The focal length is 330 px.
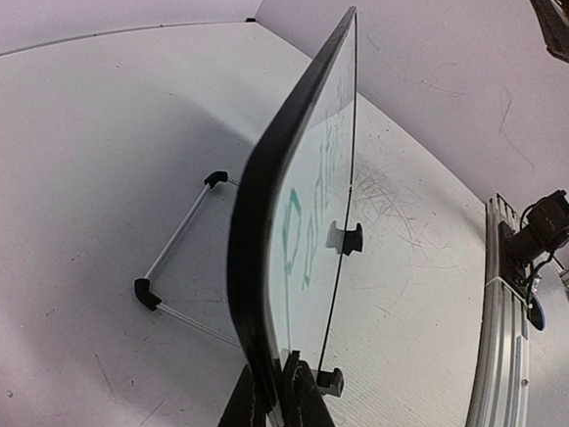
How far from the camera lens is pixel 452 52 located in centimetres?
58.6

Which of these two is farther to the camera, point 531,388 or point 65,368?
point 531,388

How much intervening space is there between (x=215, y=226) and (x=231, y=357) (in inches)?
4.71

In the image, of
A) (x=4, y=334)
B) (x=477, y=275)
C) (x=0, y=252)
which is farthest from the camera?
(x=477, y=275)

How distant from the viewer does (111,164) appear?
0.930 ft

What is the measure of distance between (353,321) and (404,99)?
0.568 meters

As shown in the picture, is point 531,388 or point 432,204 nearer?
point 531,388

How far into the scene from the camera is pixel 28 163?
238 millimetres

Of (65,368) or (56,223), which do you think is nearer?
(65,368)

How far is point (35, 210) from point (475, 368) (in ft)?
1.599

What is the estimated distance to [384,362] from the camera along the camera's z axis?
282 millimetres

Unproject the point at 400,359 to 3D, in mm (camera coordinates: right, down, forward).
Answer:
(113, 143, 292)

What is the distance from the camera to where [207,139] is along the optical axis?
36.8cm

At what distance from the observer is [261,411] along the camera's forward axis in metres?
0.070

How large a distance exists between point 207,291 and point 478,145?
2.174 ft

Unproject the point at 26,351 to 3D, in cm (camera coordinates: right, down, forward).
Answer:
(-16.6, 9.1, 15.9)

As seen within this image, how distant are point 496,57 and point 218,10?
0.608 meters

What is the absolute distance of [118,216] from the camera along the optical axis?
255 mm

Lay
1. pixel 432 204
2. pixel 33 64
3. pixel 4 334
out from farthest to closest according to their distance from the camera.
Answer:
pixel 432 204, pixel 33 64, pixel 4 334

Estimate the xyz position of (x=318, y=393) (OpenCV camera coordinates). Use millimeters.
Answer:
(8, 44, 73)

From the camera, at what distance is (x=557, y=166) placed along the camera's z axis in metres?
0.562

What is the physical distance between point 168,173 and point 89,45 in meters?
0.274

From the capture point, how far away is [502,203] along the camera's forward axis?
2.150 ft
